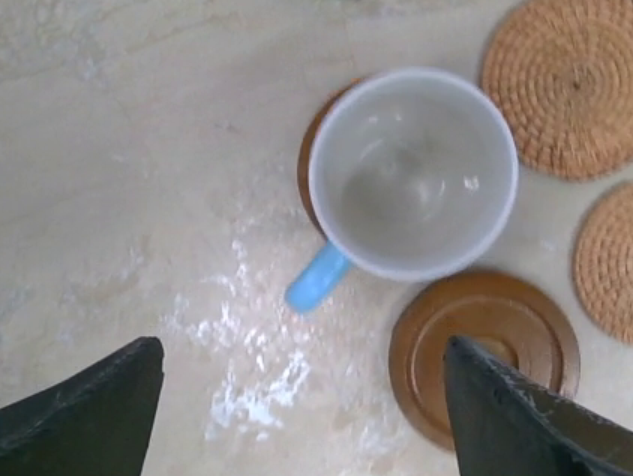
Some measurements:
(1) What's the range from the camera to the spot at pixel <290, 47>? I need it in metres.
Solution: 0.343 metres
(2) When you look at this photo, can you tell me which of the two, the spot at pixel <600, 194> or the spot at pixel <462, 123>, is positioned farther away from the camera that took it?
Solution: The spot at pixel <600, 194>
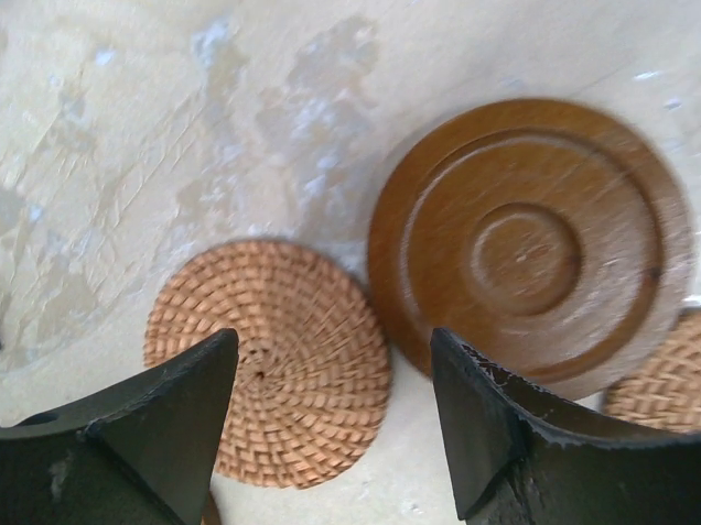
(3) What's the range from the camera to the spot at pixel <178, 280>? I need it in metres.
Solution: 0.179 metres
(4) When you look at this photo, can you tell me which of the two, the spot at pixel <135, 369> or the spot at pixel <606, 456>, is positioned farther away from the camera that took it?
Solution: The spot at pixel <135, 369>
